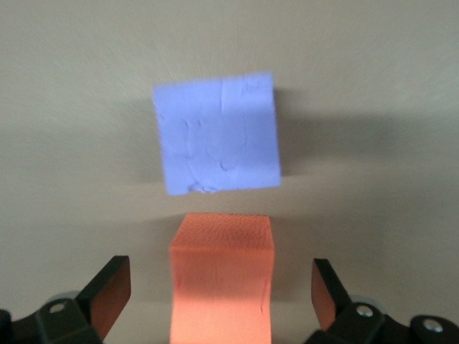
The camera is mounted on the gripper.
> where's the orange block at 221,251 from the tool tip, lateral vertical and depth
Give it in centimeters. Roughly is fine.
left 0 centimetres, up 1 centimetre, forward 1 centimetre
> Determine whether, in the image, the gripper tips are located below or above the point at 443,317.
above
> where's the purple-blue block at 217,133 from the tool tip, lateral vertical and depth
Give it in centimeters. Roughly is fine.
left 0 centimetres, up 8 centimetres, forward 0 centimetres
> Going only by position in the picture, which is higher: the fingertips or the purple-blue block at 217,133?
the purple-blue block at 217,133
